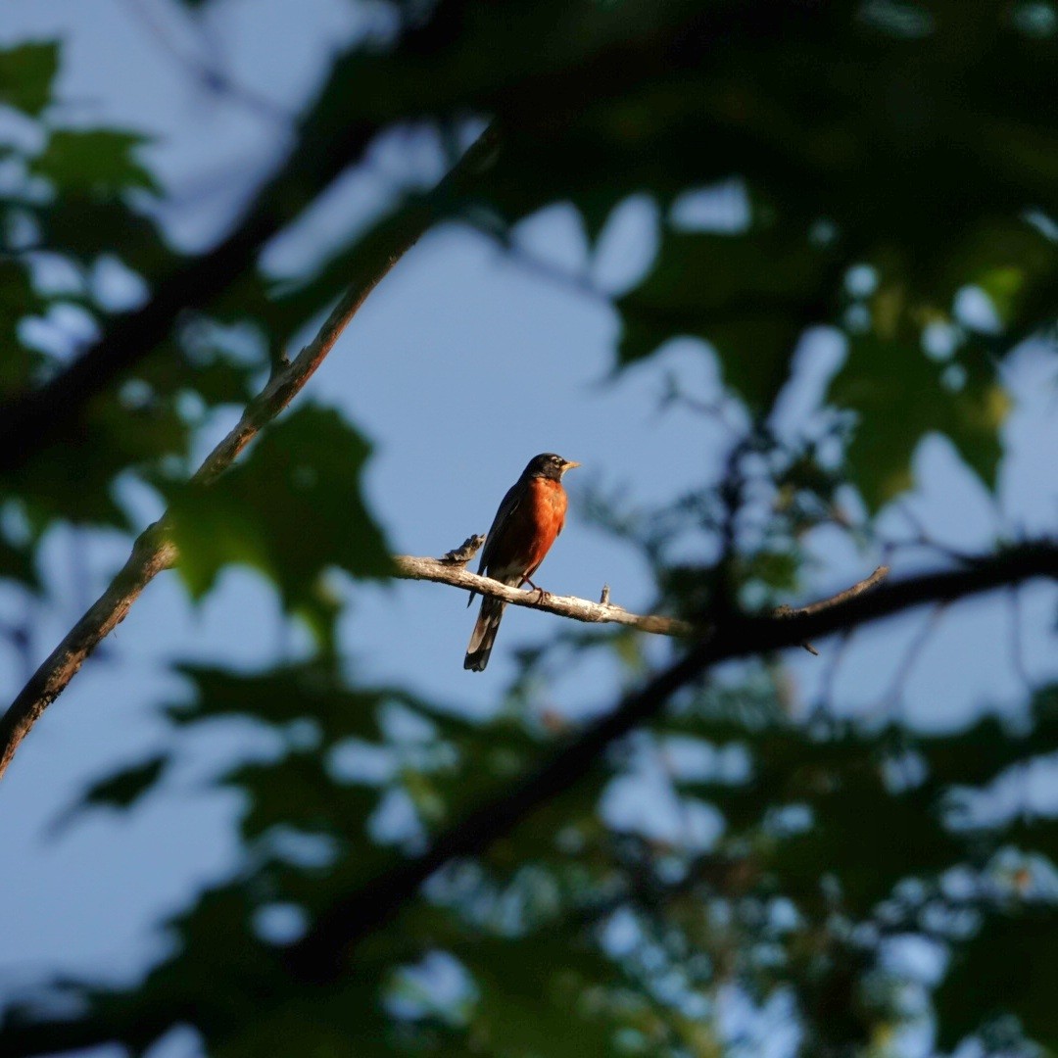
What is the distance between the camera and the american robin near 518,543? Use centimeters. Around 212.0 centimeters
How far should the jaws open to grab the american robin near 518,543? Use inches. Around 2.7 inches
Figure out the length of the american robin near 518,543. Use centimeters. Around 25.5 centimeters
